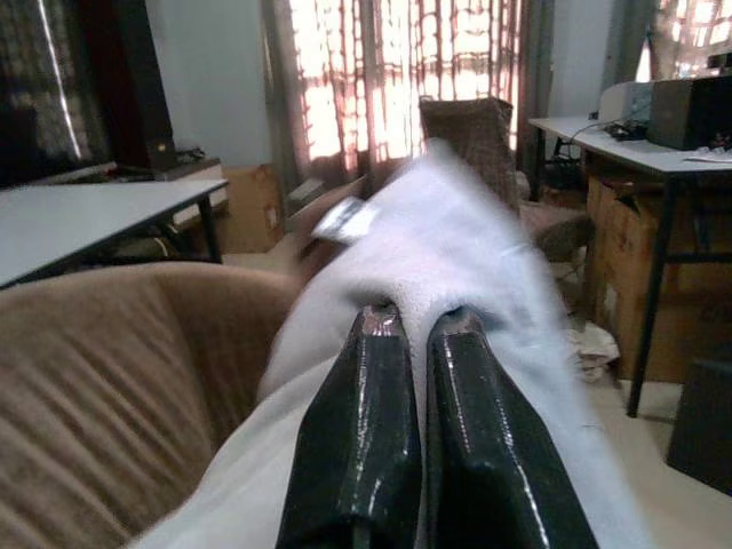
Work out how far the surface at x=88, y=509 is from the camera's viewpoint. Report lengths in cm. Around 54.1 centimeters.
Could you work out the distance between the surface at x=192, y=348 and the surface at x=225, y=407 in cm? Around 10.7 centimeters.
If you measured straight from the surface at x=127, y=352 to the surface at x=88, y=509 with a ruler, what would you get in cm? Around 19.7 centimeters.
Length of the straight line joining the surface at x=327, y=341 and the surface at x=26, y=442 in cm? Around 56.8 centimeters.
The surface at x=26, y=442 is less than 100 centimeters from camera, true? Yep.
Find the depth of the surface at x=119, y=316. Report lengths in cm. Around 66.9 centimeters.
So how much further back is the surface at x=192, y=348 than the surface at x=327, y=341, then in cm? Around 61.0 centimeters.
